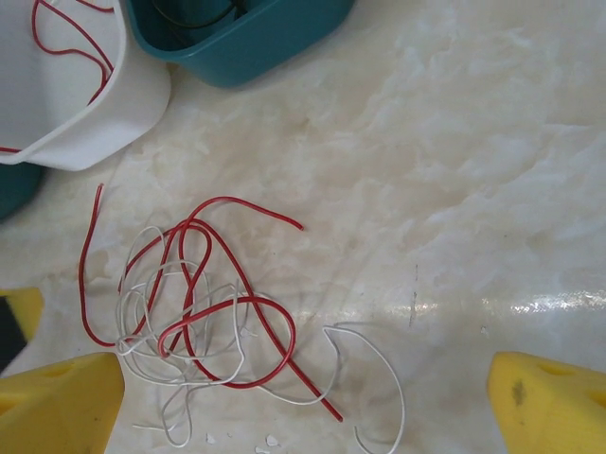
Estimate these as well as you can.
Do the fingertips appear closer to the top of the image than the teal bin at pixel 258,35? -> no
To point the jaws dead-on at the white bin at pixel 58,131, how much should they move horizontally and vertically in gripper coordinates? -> left by 17.7 cm; up by 2.1 cm
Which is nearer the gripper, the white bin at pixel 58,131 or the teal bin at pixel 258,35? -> the teal bin
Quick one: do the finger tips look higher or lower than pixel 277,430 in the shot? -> higher
